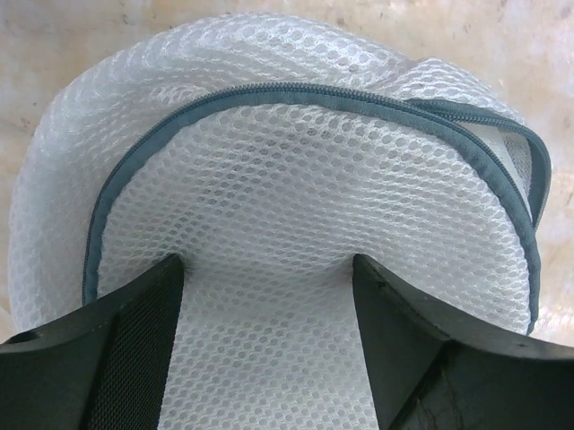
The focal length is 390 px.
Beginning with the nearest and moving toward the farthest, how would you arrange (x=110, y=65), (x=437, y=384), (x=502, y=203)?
(x=437, y=384) < (x=110, y=65) < (x=502, y=203)

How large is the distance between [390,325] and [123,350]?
2.68 inches

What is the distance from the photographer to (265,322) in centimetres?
14.7

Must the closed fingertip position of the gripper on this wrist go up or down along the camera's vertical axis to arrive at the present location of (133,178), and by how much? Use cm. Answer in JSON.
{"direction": "up", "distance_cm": 3.1}

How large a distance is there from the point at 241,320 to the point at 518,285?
9.8 cm

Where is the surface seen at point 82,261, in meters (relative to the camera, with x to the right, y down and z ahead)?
(-0.070, 0.016, 0.129)

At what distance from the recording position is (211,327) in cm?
14.5

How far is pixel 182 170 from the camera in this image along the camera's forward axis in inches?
4.73

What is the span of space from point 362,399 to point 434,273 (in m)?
0.058

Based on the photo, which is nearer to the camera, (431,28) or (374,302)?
(374,302)

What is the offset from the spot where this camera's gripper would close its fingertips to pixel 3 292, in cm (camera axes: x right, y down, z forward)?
(-10.7, 1.2, 0.1)

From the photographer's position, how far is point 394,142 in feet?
0.389

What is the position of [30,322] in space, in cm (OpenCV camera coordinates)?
(-8.6, 3.6, 12.5)

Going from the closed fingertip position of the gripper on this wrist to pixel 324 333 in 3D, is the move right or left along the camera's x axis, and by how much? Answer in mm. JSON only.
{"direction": "right", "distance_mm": 22}

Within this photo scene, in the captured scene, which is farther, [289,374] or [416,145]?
[289,374]

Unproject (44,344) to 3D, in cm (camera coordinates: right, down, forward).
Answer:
(-4.2, 2.2, 6.4)

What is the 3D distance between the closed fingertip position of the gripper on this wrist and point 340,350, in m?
0.044

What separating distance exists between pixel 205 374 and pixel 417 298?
8.8 cm

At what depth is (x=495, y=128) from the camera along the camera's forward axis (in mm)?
127

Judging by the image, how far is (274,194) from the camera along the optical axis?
0.418 ft

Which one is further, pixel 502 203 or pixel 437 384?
pixel 502 203

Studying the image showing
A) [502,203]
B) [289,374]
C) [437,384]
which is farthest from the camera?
[289,374]

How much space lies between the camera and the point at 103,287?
13.3 cm

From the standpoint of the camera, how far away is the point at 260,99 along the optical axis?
0.112m

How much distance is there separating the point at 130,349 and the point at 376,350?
2.80 inches

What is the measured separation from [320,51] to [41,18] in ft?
0.314

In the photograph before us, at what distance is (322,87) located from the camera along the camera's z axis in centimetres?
11.1
